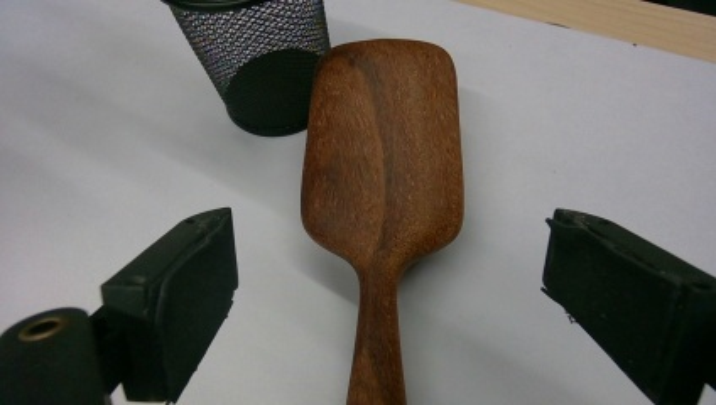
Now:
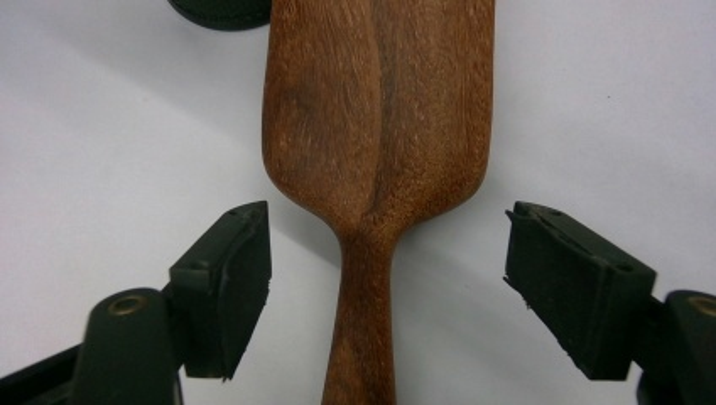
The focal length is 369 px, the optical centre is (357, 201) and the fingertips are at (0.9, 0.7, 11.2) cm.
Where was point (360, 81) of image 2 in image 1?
[370, 162]
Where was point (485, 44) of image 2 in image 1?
[453, 136]
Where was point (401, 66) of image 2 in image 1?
[396, 152]
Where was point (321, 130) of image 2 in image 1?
[344, 195]
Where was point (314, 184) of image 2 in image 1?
[339, 232]
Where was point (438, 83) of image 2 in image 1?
[422, 161]
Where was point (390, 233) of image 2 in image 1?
[395, 265]
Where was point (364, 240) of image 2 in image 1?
[376, 271]
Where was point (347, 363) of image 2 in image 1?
[365, 368]
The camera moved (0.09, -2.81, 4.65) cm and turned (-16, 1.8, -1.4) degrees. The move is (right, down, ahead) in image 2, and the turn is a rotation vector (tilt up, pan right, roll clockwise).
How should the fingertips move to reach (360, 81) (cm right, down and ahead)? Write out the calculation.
In image 1: (370, 162)
Lens distortion: small
Without the rotation = (370, 162) rotated by (16, -1.8, 1.4) degrees = (361, 52)
Parallax in y = 52 - 81 = -29 px
Pixels from centre = 52 - 201 = -149 px
Depth = (focal length * move down - pixels from centre * move ahead) / parallax = (369 * (-2.81) - (-149) * 4.65) / (-29) = (-1036.89 - (-692.85)) / (-29) = -344.04 / (-29) = 11.9 cm
Right of the camera = (x - centre x) * depth / focal length = (360 - 357) * 11.9 / 369 = 0.1 cm
Down from the camera = (y - centre y) * depth / focal length = (81 - 201) * 11.9 / 369 = -3.9 cm
From the fingertips = (right, down, depth) - fingertips = (0.1, -3.9, 11.9) - (0.9, 0.7, 11.2) = (-0.8, -4.6, 0.7) cm
If I closed now, would that point be between the fingertips? no
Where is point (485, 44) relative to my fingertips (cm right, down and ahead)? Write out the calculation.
In image 1: (453, 136)
Lens distortion: small
Without the rotation = (453, 136) rotated by (16, -1.8, 1.4) degrees = (452, 25)
Parallax in x = 452 - 485 = -33 px
Pixels from centre = 452 - 357 = 95 px
Depth = (focal length * move right - pixels from centre * move ahead) / parallax = (369 * 0.09 - 95 * 4.65) / (-33) = (33.21 - 441.75) / (-33) = -408.54 / (-33) = 12.4 cm
Right of the camera = (x - centre x) * depth / focal length = (485 - 357) * 12.4 / 369 = 4.3 cm
Down from the camera = (y - centre y) * depth / focal length = (44 - 201) * 12.4 / 369 = -5.3 cm
From the fingertips = (right, down, depth) - fingertips = (4.3, -5.3, 12.4) - (0.9, 0.7, 11.2) = (3.4, -6.0, 1.2) cm
If I closed now, would that point be between the fingertips? no
